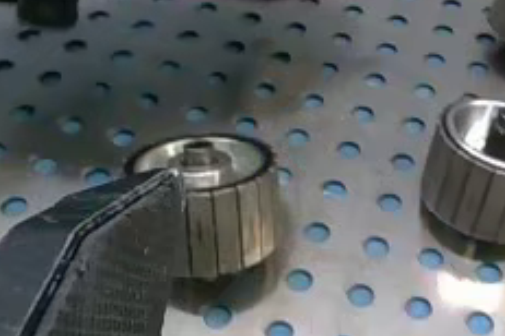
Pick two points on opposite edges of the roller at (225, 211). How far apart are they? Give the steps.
True size ≈ 3.6 cm
Endpoints: (190, 135), (252, 268)
Apparent size = sqrt((252 - 190)^2 + (268 - 135)^2) = 147 px
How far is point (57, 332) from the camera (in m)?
0.068
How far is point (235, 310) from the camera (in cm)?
20.5
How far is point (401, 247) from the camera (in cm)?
22.3
